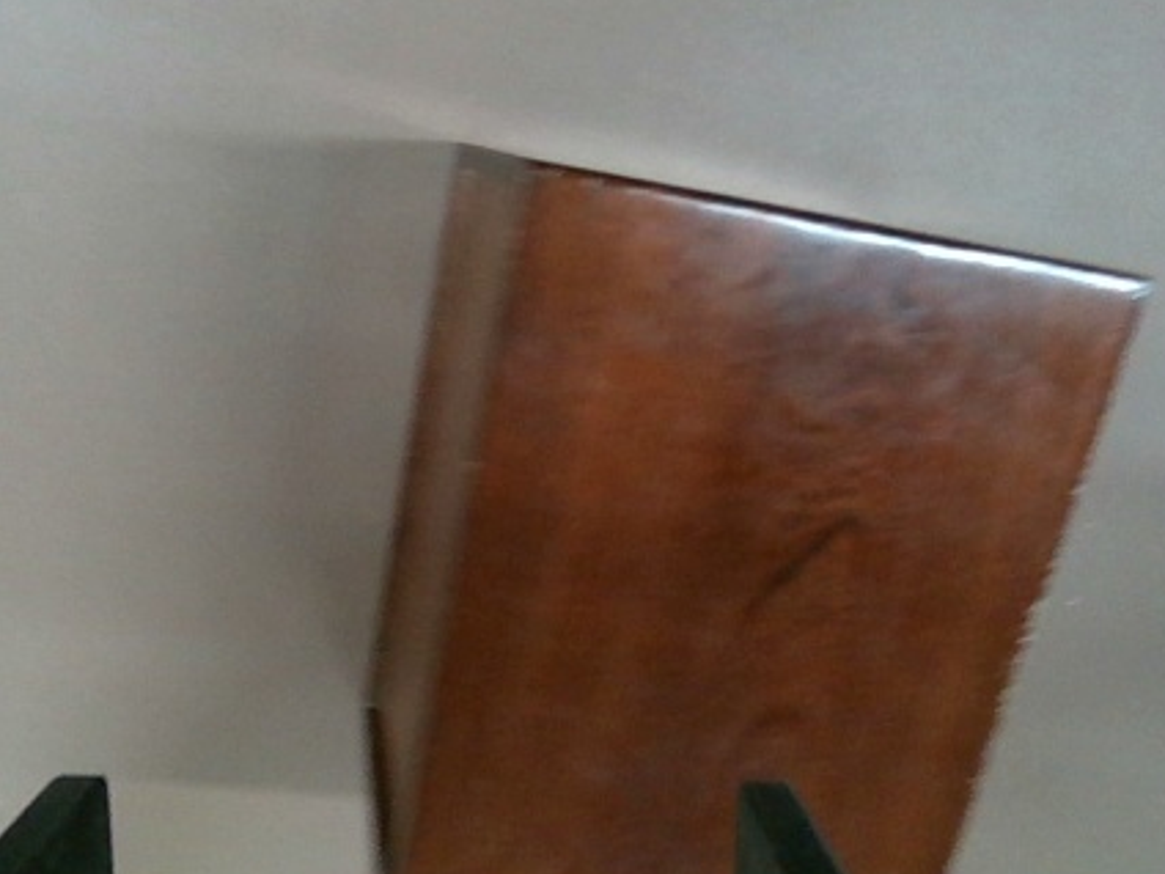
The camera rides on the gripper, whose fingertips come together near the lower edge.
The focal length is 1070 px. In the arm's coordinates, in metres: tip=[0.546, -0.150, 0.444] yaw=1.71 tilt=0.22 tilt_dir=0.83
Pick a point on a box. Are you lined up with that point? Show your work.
Box: pixel (759, 589)
Spot straight below the gripper: (357, 343)
Gap right in the picture ≈ 0.155 m
Gap up in the picture ≈ -0.073 m
Picture right, in the arm's axes = (cos(yaw), sin(yaw)) = (cos(1.71), sin(1.71)) = (-0.139, 0.990)
Picture up, in the arm's axes = (-sin(yaw), cos(yaw)) = (-0.990, -0.139)
Move = gap right × picture right + gap up × picture up = 0.155 × (-0.139, 0.990) + (-0.073) × (-0.990, -0.139) = (0.051, 0.164) m
Target = tip + move = (0.546, -0.150) + (0.051, 0.164) = (0.597, 0.014) m
Length of the move = √(0.051² + 0.164²) = 0.172 m
Lined up (within 0.02 m)? 0.172 ≥ 0.02, so no
